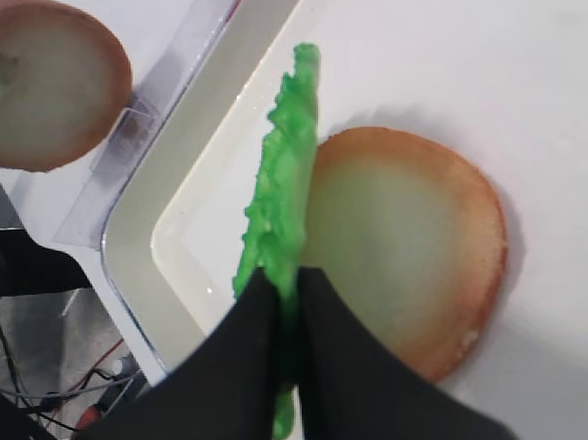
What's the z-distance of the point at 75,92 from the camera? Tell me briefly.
Depth: 26.1cm.
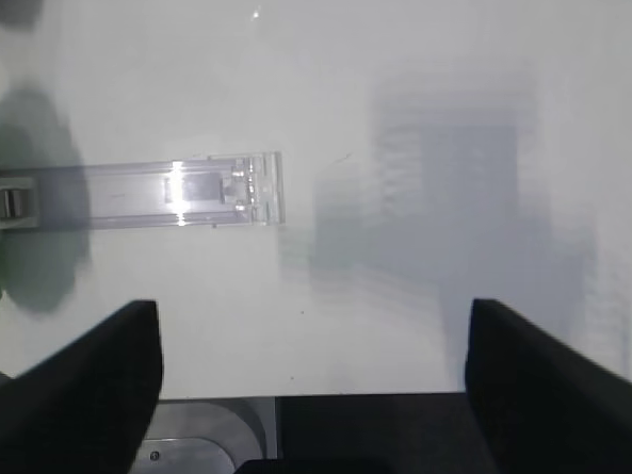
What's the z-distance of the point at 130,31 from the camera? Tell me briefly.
Depth: 26.7cm.
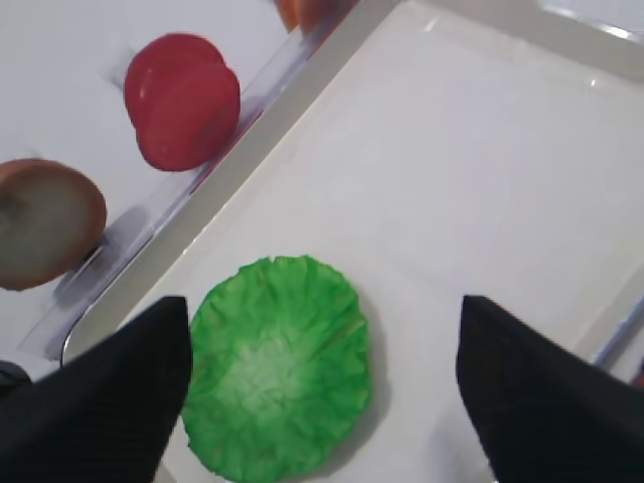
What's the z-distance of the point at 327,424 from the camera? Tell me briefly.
Depth: 25.2cm.
